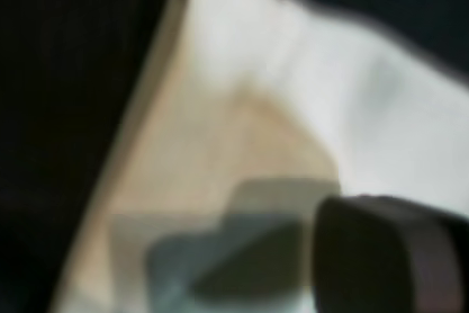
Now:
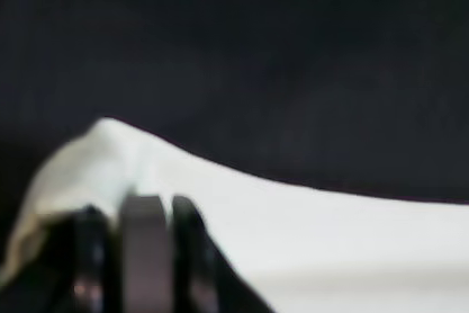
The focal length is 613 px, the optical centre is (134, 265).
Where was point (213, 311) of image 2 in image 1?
on the gripper
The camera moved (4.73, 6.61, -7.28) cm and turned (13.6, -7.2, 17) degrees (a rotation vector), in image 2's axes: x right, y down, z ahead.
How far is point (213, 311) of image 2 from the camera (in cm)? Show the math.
In image 1: it moves with the camera, so can't triangulate
Estimated depth ≈ 8.5 cm
